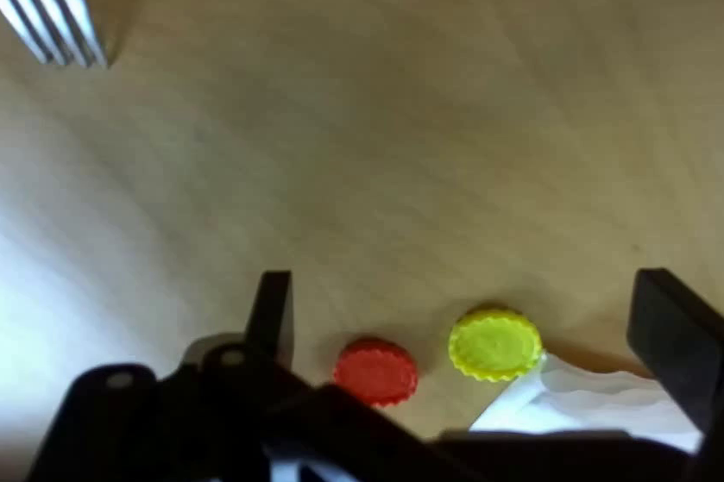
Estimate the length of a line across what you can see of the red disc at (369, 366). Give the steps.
True size ≈ 3.3 cm
Edge pixels: (343, 349), (412, 394)
Apparent size = √((412 − 343)² + (394 − 349)²) = 82 px
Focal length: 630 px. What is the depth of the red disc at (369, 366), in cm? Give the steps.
Distance = focal length × true size ÷ apparent size = 630 × 3.3 ÷ 82 = 25.4 cm
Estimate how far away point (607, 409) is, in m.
0.220
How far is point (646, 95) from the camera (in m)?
0.169
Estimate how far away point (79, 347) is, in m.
0.258
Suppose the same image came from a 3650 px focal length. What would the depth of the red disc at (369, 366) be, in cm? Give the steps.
Distance = focal length × true size ÷ apparent size = 3650 × 3.3 ÷ 82 = 146.9 cm
